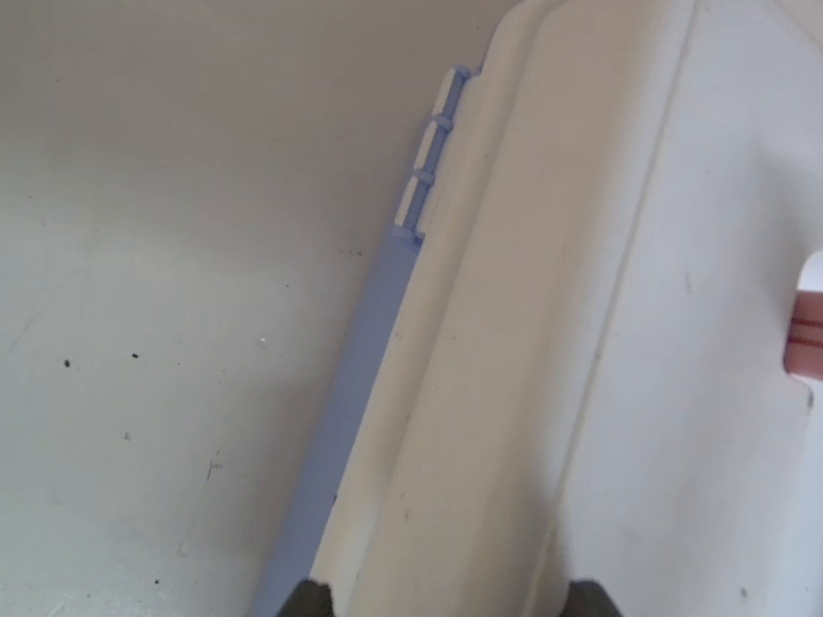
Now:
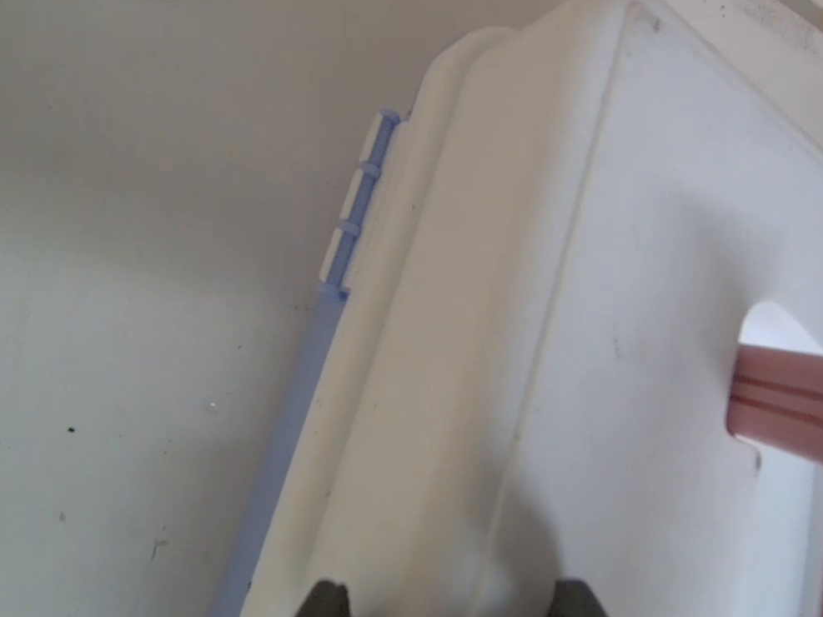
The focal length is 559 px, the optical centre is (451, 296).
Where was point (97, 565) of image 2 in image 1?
[158, 483]
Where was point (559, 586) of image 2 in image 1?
moved
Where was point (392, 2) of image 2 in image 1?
out of view
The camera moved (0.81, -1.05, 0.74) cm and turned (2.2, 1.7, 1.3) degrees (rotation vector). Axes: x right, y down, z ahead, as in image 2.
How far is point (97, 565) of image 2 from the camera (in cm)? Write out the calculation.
In image 1: (158, 483)
Lens distortion: small, but non-square pixels can throw off triangulation
Estimated depth ~ 17.0 cm
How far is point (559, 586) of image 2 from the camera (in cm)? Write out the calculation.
In image 1: it moved, so can't triangulate
Estimated depth ~ 8.9 cm
